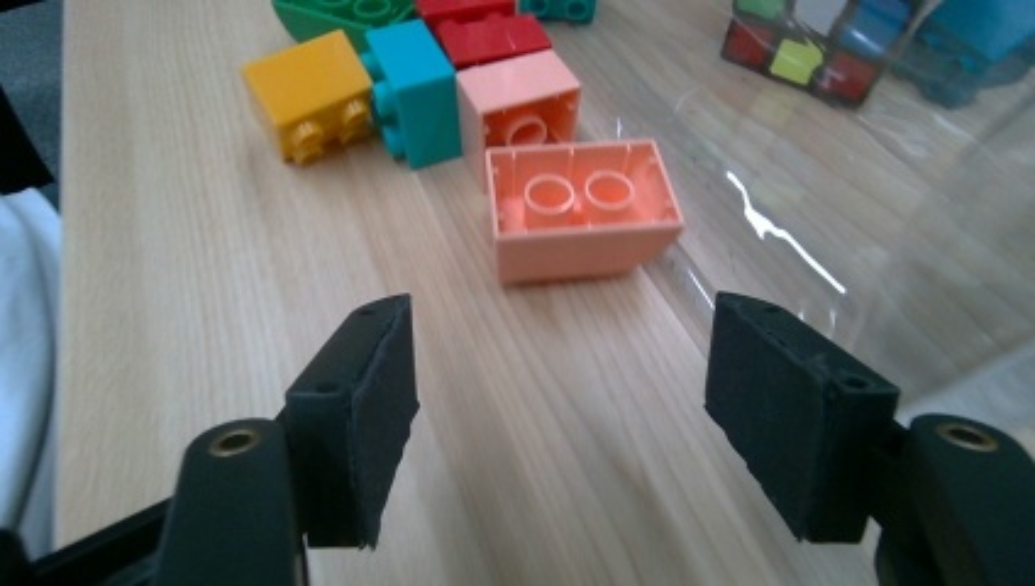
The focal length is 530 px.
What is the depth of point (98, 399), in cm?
13.2
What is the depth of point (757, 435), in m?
0.08
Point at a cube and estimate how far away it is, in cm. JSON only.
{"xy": [806, 54], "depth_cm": 18.9}
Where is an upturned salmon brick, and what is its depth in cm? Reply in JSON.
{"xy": [579, 208], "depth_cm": 14.2}
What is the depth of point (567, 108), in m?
0.16
